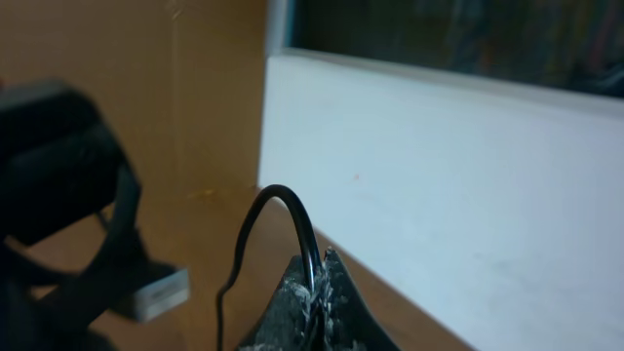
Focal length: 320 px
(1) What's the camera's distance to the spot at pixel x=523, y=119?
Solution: ~15.1 inches
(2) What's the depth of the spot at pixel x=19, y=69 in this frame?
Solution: ~21.6 inches
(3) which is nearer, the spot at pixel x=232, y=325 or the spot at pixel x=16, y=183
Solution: the spot at pixel x=16, y=183
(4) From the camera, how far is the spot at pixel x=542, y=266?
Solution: ~15.2 inches
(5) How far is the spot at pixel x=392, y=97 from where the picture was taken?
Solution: ~20.7 inches
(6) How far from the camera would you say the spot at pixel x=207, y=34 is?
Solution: ~27.8 inches
